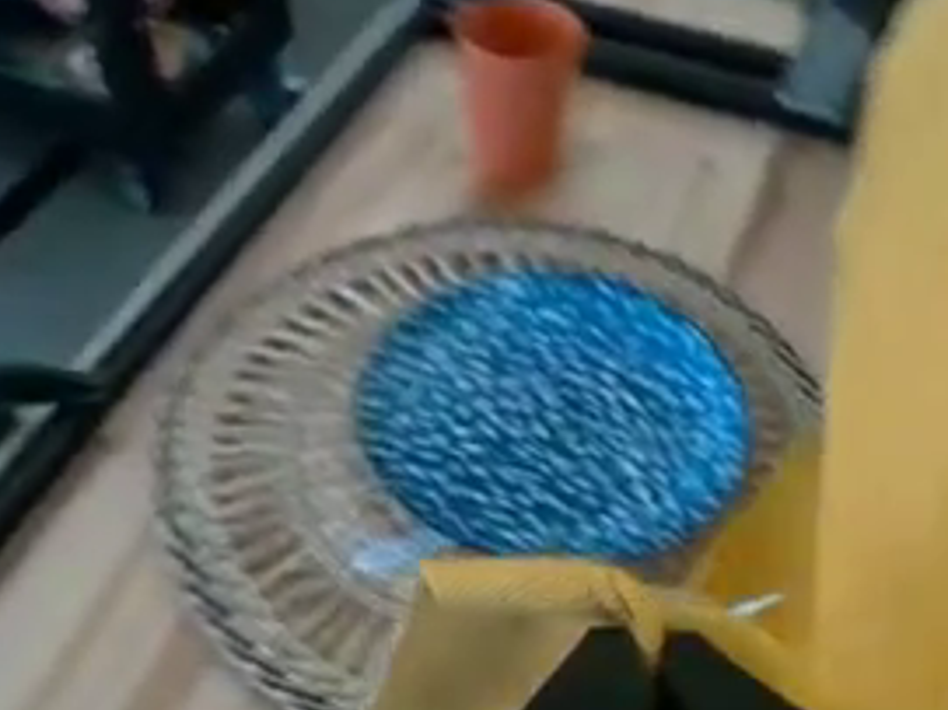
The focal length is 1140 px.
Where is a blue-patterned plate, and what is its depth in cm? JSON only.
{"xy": [550, 410], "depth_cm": 62.4}
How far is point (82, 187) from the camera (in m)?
2.07
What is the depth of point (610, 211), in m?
0.75
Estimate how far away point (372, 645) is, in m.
0.54
